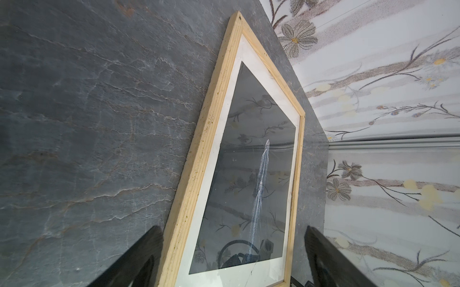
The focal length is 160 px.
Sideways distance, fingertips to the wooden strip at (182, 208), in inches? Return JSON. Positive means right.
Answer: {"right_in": -2.3}
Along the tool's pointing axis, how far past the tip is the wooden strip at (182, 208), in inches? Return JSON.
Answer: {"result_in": 2.8}
